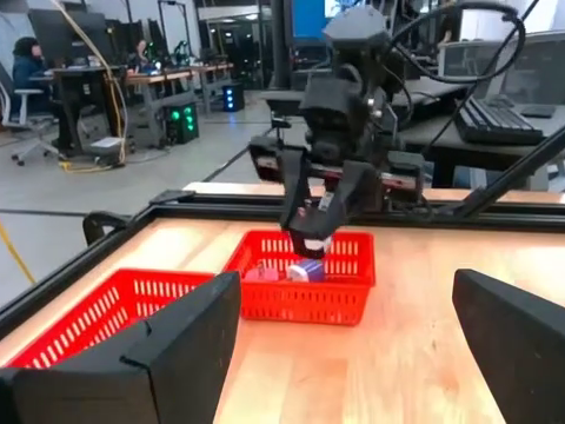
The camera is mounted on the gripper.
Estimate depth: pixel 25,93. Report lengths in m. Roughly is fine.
4.04 m
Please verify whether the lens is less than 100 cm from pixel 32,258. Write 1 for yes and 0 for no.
0
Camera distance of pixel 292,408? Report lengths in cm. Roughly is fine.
30 cm
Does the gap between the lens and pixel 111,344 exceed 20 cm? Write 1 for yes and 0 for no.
0
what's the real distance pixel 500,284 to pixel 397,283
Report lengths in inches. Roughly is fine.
14 in
